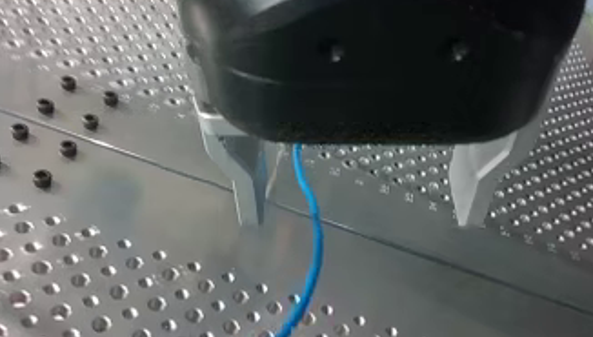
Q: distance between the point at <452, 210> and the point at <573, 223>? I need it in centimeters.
About 11.9 cm
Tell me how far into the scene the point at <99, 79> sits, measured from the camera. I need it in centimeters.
About 41.1 cm
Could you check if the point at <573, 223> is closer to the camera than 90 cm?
Yes
